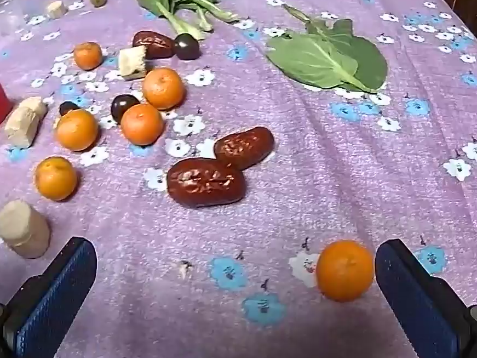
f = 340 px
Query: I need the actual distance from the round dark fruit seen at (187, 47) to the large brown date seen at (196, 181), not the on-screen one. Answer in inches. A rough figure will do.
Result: 6 in
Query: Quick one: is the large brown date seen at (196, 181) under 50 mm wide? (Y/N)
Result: Y
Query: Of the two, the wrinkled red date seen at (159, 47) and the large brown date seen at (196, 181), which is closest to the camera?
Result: The large brown date
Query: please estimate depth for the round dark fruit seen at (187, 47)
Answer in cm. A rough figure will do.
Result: 30 cm
